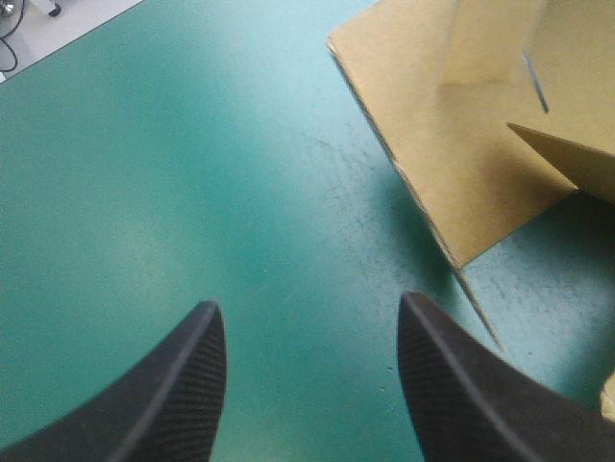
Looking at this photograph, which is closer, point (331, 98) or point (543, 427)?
point (543, 427)

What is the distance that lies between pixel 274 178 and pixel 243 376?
0.162m

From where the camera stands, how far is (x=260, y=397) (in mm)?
350

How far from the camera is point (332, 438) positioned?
32.8 cm

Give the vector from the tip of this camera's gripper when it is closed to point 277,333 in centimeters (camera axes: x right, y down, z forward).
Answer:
(-2.2, 6.5, 24.3)

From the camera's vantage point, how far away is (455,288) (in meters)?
0.341

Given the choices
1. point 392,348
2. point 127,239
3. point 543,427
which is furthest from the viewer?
point 127,239

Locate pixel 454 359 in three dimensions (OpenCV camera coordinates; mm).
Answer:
(27, 27, 85)

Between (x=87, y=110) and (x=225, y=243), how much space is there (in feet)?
0.735

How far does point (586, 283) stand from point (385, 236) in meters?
0.137

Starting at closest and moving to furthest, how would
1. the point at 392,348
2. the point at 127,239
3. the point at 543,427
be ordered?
1. the point at 543,427
2. the point at 392,348
3. the point at 127,239

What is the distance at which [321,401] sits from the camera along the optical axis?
0.338 m

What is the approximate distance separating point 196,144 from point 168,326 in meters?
0.165

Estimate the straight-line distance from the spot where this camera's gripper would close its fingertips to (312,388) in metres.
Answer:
0.244

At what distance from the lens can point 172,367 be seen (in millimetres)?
86

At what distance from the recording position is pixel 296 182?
40.3 centimetres

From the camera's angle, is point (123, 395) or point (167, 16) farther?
point (167, 16)

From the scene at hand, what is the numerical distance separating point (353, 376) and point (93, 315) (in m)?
0.228

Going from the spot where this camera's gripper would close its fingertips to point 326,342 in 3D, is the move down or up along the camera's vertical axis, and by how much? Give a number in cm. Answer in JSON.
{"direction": "down", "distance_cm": 6.8}

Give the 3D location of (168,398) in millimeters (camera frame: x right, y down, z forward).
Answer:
(-22, 31, 78)

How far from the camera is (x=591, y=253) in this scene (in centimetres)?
32.7

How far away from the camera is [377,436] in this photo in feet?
1.056

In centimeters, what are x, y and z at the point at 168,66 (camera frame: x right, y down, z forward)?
(-13.8, -14.3, 48.6)

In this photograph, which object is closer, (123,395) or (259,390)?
(123,395)

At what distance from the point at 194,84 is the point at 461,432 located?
1.453 feet

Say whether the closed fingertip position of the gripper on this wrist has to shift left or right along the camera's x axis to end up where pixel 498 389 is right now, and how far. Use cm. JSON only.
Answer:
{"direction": "right", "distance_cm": 2.9}

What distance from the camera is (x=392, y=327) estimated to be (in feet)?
1.125
